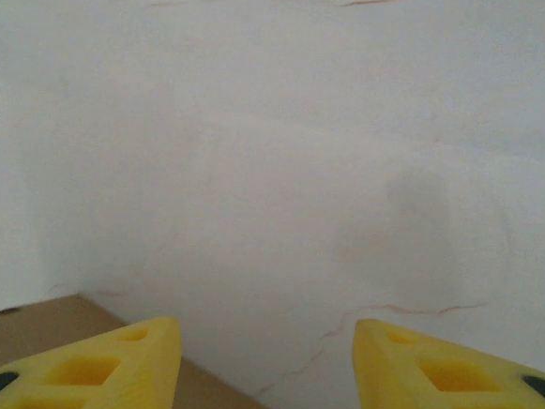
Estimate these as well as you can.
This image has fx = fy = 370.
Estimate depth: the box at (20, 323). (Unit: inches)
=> about 9 inches
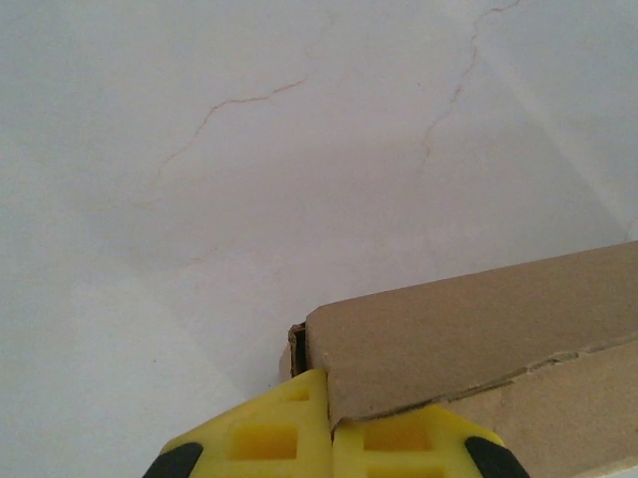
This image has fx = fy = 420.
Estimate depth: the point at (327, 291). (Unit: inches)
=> about 11 inches
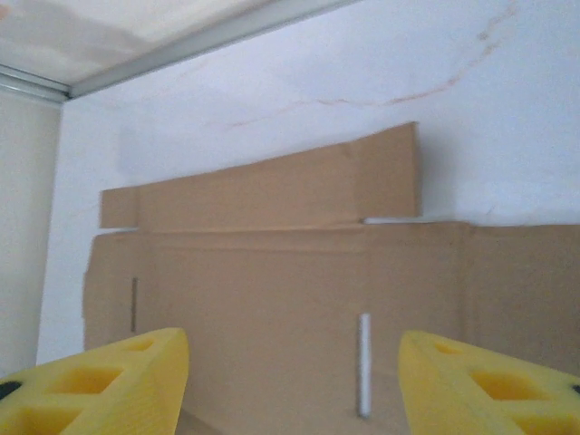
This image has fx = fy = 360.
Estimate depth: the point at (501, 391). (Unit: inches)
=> about 3 inches
